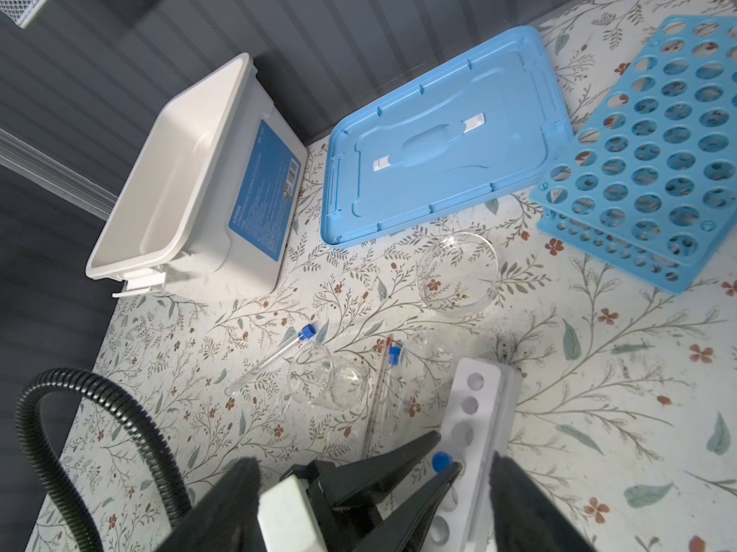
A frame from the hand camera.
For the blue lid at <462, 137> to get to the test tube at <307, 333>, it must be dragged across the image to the left.
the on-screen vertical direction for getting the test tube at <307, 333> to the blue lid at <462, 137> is up
